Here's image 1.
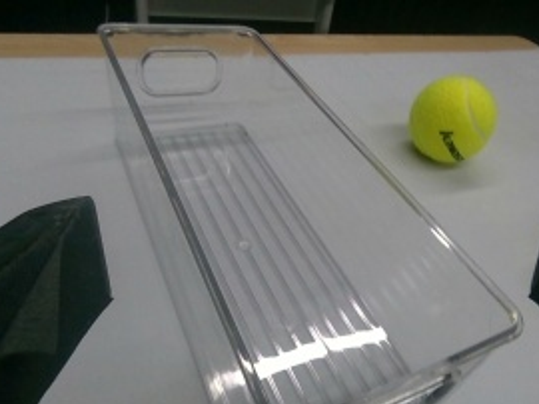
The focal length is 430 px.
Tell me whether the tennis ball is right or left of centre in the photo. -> right
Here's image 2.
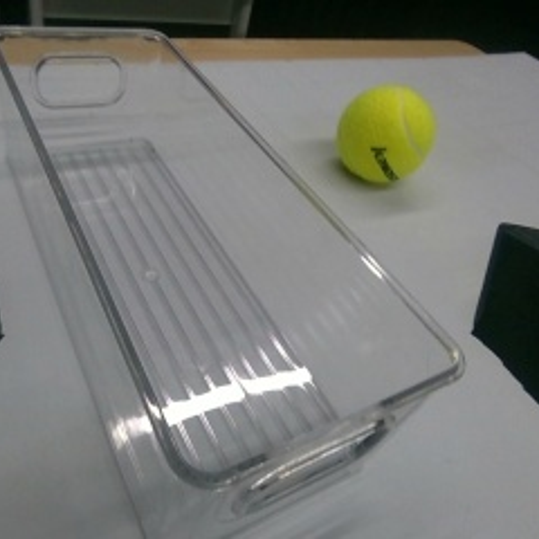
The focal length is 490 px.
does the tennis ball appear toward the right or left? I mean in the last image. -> right
